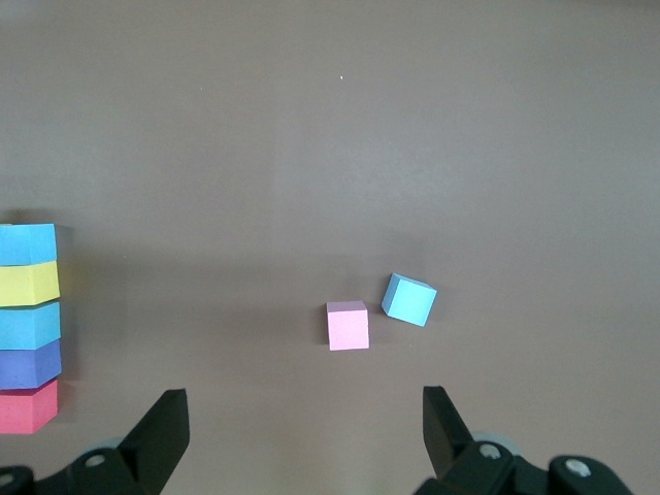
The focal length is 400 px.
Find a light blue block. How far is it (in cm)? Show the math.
Position in the image: (31, 327)
Endpoints: (30, 306), (30, 349)
Size in the image = 349 - 306 = 43 px
Physical size ≈ 6.4 cm
Distance = focal length × physical size / size in the image = 400 × 6.4 / 43 = 59.5 cm
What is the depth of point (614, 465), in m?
0.706
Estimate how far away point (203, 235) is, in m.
0.643
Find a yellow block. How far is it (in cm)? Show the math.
Position in the image: (31, 284)
Endpoints: (26, 266), (30, 305)
Size in the image = √((30 - 26)² + (305 - 266)²) = 39 px
Physical size ≈ 5.8 cm
Distance = focal length × physical size / size in the image = 400 × 5.8 / 39 = 59.5 cm
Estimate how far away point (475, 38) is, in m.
0.623
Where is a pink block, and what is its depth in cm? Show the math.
Position in the image: (347, 317)
Endpoints: (346, 301), (349, 348)
Size in the image = √((349 - 346)² + (348 - 301)²) = 47 px
Physical size ≈ 7.3 cm
Distance = focal length × physical size / size in the image = 400 × 7.3 / 47 = 62.1 cm
